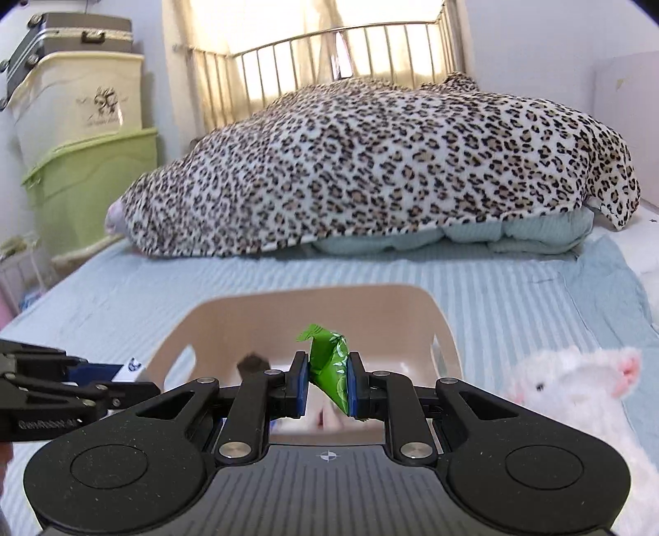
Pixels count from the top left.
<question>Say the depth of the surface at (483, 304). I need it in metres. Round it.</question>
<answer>0.46 m</answer>
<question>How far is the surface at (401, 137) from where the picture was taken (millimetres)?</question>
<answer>541 mm</answer>
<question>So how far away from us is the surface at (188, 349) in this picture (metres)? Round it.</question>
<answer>0.46 m</answer>
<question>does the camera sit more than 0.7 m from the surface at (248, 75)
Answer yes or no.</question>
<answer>yes</answer>
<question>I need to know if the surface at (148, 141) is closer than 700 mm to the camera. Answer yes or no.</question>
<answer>no</answer>
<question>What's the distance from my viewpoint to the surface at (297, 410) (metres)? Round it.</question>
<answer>0.09 m</answer>
